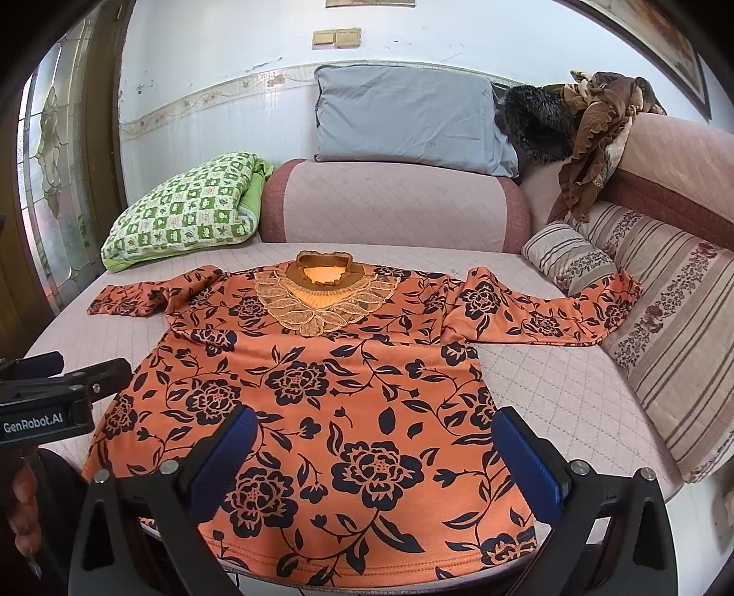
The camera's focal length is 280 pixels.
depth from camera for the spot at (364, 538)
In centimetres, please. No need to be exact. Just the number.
18
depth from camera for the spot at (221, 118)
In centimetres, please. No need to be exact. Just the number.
78
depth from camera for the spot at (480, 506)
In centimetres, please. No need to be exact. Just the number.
20
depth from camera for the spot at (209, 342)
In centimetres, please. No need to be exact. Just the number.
35
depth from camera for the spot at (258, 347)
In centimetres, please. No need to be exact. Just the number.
34
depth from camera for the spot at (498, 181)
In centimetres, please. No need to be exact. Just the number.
72
